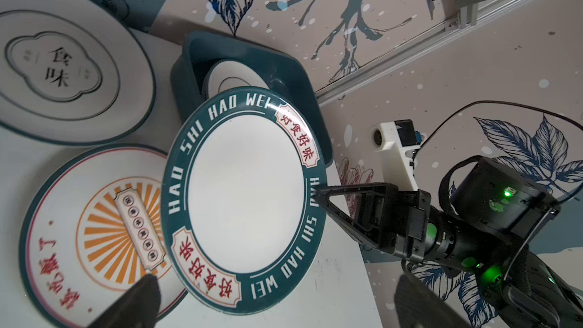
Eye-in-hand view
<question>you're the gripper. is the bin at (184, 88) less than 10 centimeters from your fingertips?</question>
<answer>No</answer>
